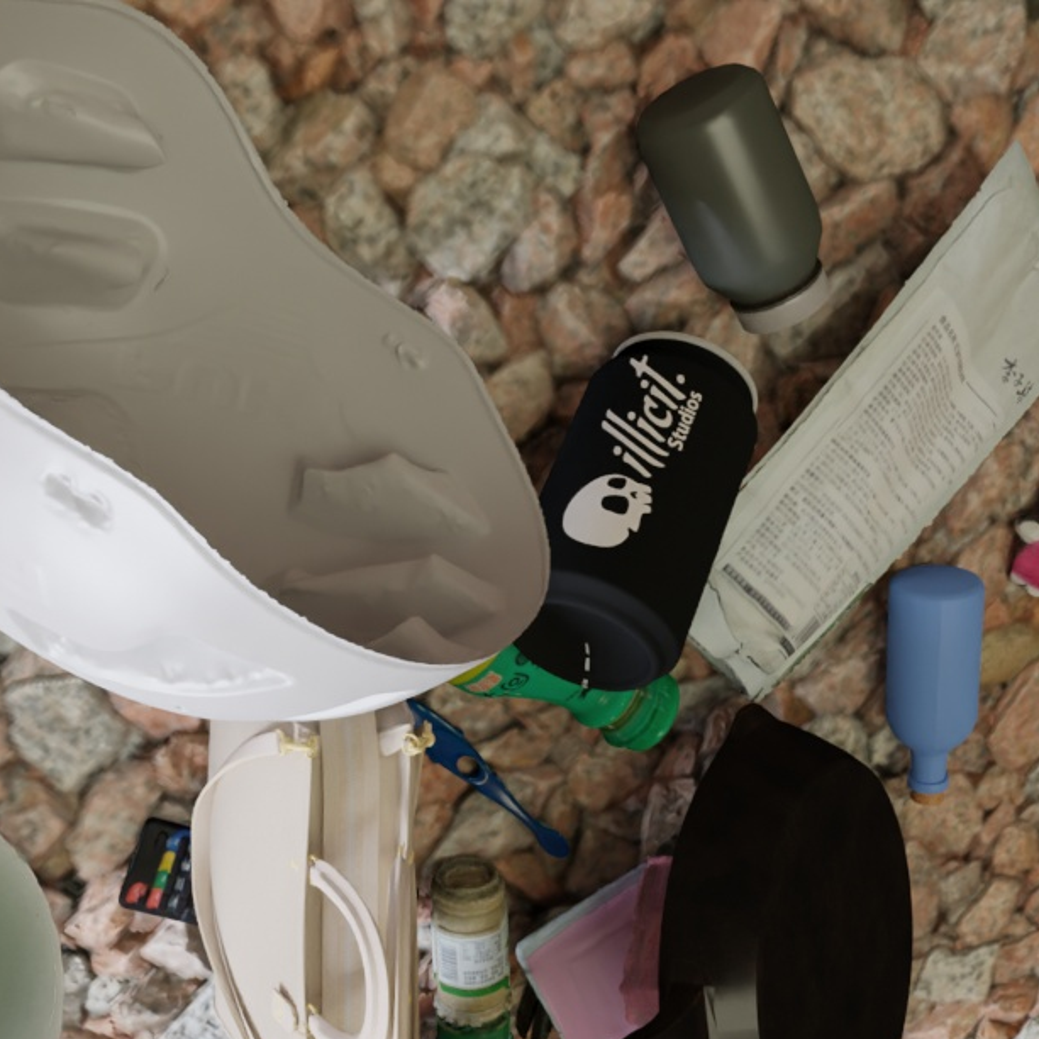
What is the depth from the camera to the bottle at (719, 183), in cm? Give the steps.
Edge pixels: (686, 77), (795, 325)
Actual size across the line of sight ≈ 11.8 cm
Apparent size = √((795 - 686)² + (325 - 77)²) = 271 px
Focal length ≈ 1560 px
Depth = focal length × actual size / apparent size = 1560 × 11.8 / 271 = 67.9 cm
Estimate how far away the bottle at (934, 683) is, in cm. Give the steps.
Edge pixels: (936, 564), (931, 803)
Actual size across the line of sight ≈ 12.7 cm
Apparent size = √((936 - 931)² + (803 - 564)²) = 239 px
Depth = focal length × actual size / apparent size = 1560 × 12.7 / 239 = 82.9 cm
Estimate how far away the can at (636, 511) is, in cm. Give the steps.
Edge pixels: (697, 339), (573, 684)
Actual size across the line of sight ≈ 15.9 cm
Apparent size = √((697 - 573)² + (684 - 339)²) = 367 px
Depth = focal length × actual size / apparent size = 1560 × 15.9 / 367 = 67.6 cm
